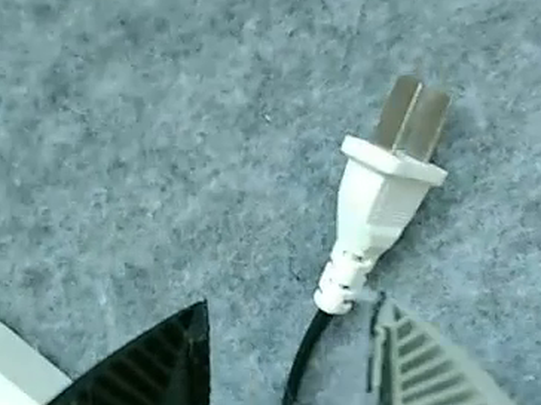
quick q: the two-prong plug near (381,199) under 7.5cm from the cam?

No

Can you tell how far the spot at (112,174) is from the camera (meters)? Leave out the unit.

0.158

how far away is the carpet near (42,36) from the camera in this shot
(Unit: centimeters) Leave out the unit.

15.6

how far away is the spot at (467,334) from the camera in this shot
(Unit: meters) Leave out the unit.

0.165

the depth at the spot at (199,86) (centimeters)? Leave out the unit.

15.6

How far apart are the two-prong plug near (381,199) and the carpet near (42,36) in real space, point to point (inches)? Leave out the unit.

3.4

